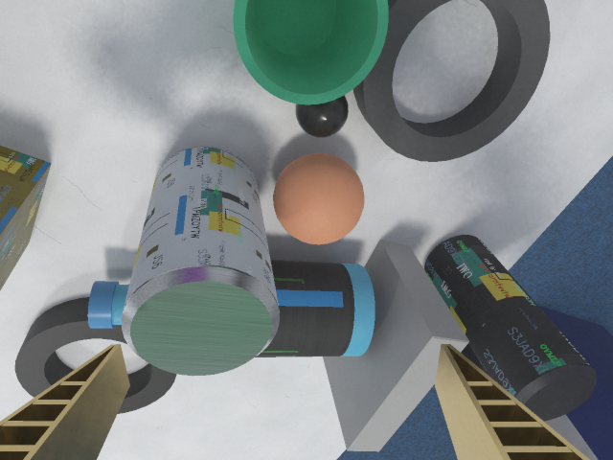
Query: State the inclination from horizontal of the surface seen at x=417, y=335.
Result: 90°
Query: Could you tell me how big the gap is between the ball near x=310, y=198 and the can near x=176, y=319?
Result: 0.008m
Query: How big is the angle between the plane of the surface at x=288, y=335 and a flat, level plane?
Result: 13°
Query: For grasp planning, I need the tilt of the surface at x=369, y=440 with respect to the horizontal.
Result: 0°
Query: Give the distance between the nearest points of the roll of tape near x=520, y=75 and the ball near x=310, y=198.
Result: 0.024m
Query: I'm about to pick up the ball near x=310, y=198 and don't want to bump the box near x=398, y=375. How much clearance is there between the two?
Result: 0.053m
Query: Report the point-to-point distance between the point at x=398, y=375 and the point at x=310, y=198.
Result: 0.130m
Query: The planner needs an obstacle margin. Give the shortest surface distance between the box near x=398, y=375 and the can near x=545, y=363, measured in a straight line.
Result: 0.019m
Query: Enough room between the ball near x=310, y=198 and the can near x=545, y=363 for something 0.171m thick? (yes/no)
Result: no
